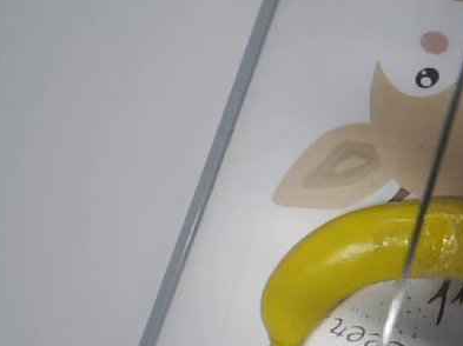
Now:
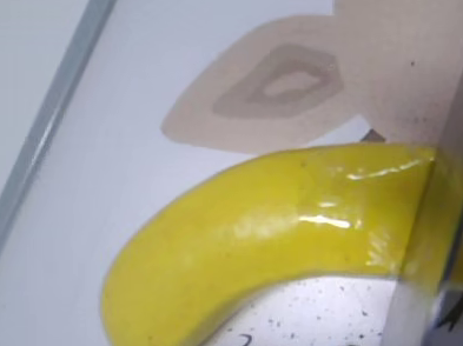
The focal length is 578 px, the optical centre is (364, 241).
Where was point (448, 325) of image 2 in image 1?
[458, 300]
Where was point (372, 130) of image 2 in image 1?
[401, 187]
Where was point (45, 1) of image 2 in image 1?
[191, 129]
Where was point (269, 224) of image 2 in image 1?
[357, 253]
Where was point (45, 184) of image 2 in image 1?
[203, 241]
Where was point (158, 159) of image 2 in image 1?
[273, 218]
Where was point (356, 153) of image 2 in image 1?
[400, 209]
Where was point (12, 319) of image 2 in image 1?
[191, 326]
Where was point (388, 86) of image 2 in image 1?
[408, 162]
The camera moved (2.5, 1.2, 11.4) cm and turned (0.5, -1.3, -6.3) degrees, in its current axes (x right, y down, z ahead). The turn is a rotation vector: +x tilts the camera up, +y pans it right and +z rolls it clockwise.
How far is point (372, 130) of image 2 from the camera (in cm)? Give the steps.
Match in image 1: (401, 187)
Lens distortion: small
Without the rotation = (401, 187) rotated by (-0.5, 1.3, 6.3) degrees = (420, 197)
Disparity in y = 197 - 130 = 67 px
Pixels from centre = 197 - 241 = -44 px
Depth = (focal length × move down - pixels from centre × move ahead) / disparity = (578 × 1.2 - (-44) × 11.4) / 67 = (693.6 - (-501.6)) / 67 = 1195.2 / 67 = 17.8 cm
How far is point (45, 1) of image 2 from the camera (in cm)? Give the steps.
Match in image 1: (191, 129)
Lens distortion: small
Without the rotation = (191, 129) rotated by (-0.5, 1.3, 6.3) degrees = (218, 117)
Disparity in x = 218 - 45 = 173 px
Pixels from centre = 218 - 364 = -146 px
Depth = (focal length × move right - pixels from centre × move ahead) / disparity = (578 × 2.5 - (-146) × 11.4) / 173 = (1445 - (-1664.4)) / 173 = 3109.4 / 173 = 18.0 cm
